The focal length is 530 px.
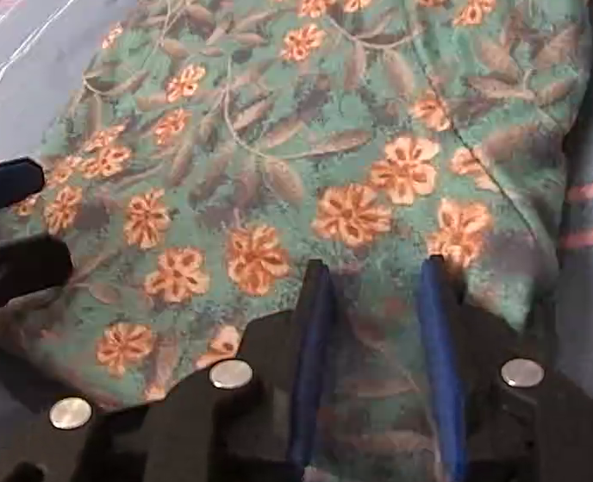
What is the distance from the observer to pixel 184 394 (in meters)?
0.081

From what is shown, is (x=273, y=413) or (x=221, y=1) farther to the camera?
(x=221, y=1)

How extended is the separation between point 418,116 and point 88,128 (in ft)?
0.474

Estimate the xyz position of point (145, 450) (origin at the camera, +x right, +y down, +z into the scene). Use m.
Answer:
(-0.024, 0.033, 0.077)

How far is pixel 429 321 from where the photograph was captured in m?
0.099

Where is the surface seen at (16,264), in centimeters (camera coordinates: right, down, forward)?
(-8.6, 1.1, 14.8)

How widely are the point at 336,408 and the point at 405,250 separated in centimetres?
4.1

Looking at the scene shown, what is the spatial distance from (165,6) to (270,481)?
0.756ft

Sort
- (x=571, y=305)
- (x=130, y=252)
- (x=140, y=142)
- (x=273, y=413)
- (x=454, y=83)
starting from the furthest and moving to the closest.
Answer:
1. (x=140, y=142)
2. (x=130, y=252)
3. (x=454, y=83)
4. (x=571, y=305)
5. (x=273, y=413)

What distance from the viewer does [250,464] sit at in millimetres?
74

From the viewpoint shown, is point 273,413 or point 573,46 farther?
point 573,46

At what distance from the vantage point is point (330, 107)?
160 millimetres

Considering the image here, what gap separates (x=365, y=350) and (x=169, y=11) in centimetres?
19.3

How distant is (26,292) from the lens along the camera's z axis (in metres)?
0.151

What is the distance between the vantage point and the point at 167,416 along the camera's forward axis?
7.6cm

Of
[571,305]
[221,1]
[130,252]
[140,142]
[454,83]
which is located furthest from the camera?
[221,1]

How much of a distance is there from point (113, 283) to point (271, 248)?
5.7 cm

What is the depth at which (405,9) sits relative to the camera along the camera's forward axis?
167 millimetres

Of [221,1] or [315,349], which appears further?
[221,1]

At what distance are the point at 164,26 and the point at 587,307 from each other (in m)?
0.212

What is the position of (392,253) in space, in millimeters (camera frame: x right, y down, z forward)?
(23, 3, 128)

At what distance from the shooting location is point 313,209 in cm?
14.4

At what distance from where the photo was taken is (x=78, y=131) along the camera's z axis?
0.709 ft
